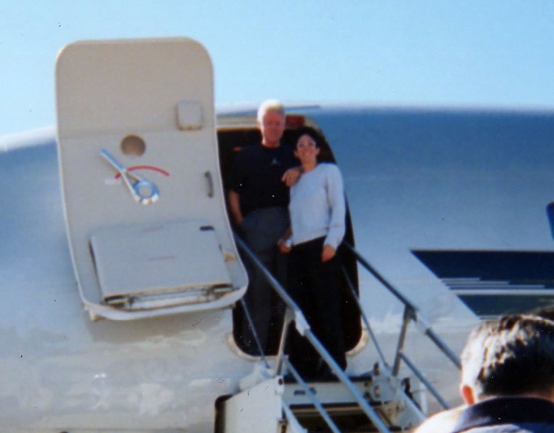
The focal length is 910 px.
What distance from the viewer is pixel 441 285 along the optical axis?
22.6 ft

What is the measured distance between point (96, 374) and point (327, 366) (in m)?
1.76

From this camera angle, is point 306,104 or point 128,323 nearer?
point 128,323

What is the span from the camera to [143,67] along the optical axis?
6535 mm

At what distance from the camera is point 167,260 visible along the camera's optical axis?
6023mm

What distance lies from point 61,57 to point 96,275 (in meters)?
1.55

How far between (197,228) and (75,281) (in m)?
0.93

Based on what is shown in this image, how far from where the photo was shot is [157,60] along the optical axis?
6562 mm

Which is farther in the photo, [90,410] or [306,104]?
[306,104]

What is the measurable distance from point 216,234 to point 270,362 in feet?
3.26

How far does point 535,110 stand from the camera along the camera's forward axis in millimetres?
8531

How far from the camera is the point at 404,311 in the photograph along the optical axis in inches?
242

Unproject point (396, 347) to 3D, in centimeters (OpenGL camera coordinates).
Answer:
(86, -95, -656)

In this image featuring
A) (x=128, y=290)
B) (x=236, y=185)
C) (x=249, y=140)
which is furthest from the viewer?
(x=249, y=140)

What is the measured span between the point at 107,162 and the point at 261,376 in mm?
1841

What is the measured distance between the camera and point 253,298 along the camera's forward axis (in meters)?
6.72

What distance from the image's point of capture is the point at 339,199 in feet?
20.8

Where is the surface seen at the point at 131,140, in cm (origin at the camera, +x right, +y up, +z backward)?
(-104, 54, -648)

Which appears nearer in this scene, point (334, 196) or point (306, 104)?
point (334, 196)

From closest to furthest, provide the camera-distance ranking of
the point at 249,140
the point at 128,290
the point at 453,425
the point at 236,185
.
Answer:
the point at 453,425 < the point at 128,290 < the point at 236,185 < the point at 249,140

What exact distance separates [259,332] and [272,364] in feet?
0.91

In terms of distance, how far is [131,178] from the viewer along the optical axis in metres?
6.34

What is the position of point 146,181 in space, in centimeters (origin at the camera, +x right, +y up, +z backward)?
(-91, 24, -637)
